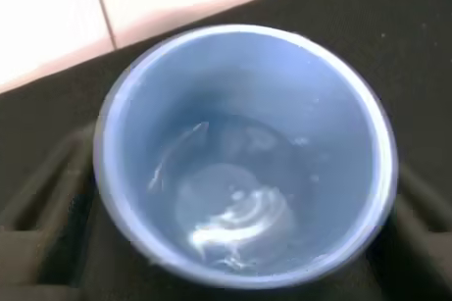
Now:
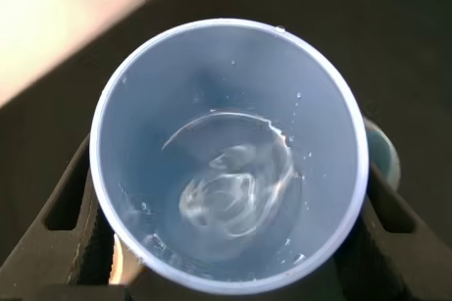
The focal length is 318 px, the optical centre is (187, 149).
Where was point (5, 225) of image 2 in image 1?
out of view
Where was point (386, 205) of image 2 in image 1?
on the gripper
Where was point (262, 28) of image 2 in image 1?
moved
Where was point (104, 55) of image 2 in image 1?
[9, 140]
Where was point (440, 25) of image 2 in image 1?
out of view
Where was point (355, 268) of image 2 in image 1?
on the gripper
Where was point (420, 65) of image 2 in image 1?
out of view
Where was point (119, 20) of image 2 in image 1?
[60, 76]
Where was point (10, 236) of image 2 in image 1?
out of view
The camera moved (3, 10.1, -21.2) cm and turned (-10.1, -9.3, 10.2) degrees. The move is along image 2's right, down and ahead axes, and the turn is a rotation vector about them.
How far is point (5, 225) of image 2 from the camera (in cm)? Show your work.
Match in image 1: out of view, so can't triangulate
Depth by eye ~ 40.9 cm
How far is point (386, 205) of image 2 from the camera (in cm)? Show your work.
Match in image 1: it moves with the camera, so can't triangulate
Depth by eye ~ 8.5 cm
